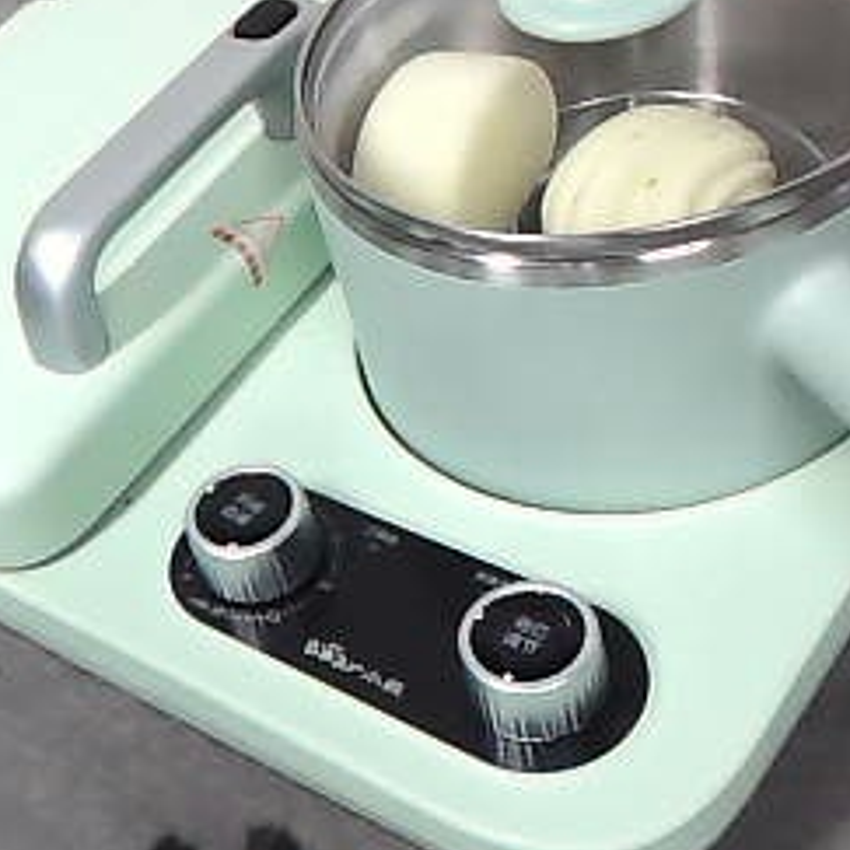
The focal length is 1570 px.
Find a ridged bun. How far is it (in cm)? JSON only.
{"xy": [659, 166], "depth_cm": 38.6}
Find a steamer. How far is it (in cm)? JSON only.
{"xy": [606, 358], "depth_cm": 35.9}
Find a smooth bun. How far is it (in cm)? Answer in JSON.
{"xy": [449, 131], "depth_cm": 41.2}
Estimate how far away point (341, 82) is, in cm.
41.9
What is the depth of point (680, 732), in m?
0.357
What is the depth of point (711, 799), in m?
0.346
